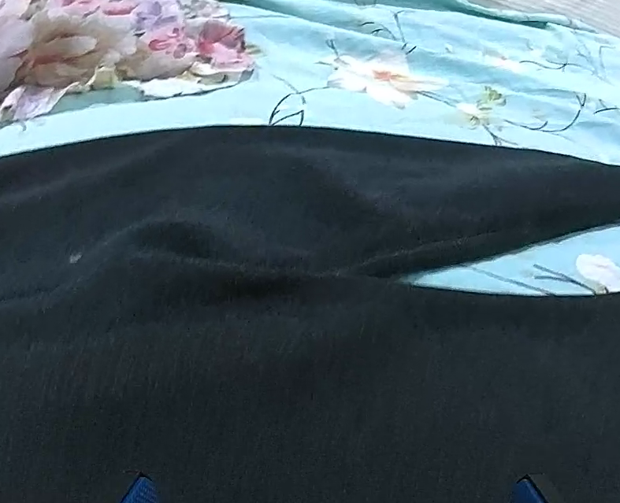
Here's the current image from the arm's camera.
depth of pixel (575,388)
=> around 6.7 in
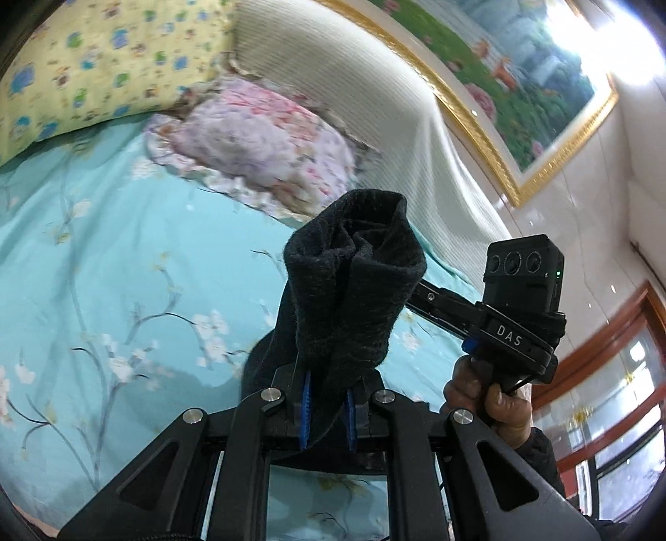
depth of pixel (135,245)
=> around 9.2 in
